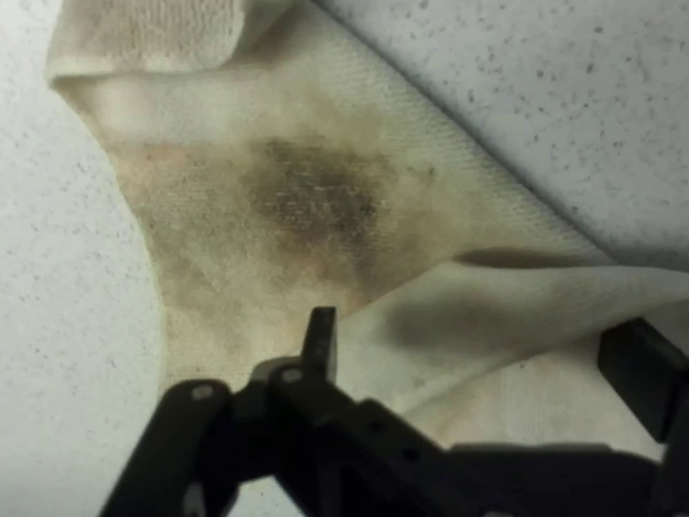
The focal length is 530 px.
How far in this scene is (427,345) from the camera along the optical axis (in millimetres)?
193

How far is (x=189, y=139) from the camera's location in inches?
7.71

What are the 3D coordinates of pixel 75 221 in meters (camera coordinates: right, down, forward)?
(-0.120, -0.017, 0.241)

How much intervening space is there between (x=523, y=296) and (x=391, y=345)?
0.054 m

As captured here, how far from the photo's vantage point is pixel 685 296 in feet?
0.514

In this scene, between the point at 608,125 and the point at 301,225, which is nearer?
the point at 608,125

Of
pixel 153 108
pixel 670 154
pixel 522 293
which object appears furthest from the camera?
pixel 153 108

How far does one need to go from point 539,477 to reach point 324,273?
128 mm

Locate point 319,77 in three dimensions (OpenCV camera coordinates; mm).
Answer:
(-8, -57, 166)

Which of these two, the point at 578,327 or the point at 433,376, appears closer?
the point at 578,327

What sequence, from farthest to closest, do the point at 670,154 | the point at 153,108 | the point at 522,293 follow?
the point at 153,108, the point at 522,293, the point at 670,154

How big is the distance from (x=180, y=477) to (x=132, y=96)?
149mm

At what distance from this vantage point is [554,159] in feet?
0.532

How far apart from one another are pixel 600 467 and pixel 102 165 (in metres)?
0.209

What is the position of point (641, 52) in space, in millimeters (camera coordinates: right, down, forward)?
(81, -56, 140)

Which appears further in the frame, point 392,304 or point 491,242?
point 392,304

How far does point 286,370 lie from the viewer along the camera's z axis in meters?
0.118

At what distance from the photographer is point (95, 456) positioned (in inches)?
13.67

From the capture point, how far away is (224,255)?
8.50 inches

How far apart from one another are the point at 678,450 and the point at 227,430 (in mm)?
82

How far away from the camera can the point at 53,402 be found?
0.327m

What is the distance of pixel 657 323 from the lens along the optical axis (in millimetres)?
171

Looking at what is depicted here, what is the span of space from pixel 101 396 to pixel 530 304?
0.825ft
